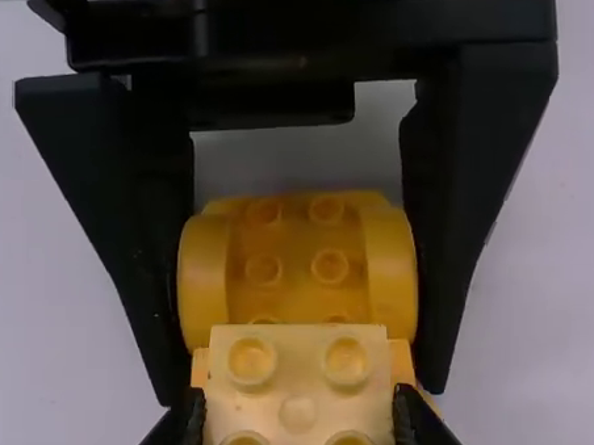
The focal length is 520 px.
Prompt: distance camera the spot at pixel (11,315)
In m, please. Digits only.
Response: 0.150

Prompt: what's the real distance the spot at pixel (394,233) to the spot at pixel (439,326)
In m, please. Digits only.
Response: 0.024

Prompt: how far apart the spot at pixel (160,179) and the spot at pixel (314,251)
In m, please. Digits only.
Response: 0.041

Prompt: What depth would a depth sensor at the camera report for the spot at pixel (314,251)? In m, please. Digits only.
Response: 0.123

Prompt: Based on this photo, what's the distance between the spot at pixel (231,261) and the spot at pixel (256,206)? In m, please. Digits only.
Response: 0.016

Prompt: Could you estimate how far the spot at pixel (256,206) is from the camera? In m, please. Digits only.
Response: 0.128

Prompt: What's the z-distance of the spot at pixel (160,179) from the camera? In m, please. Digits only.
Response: 0.124

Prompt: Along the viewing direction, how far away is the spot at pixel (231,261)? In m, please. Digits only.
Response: 0.121

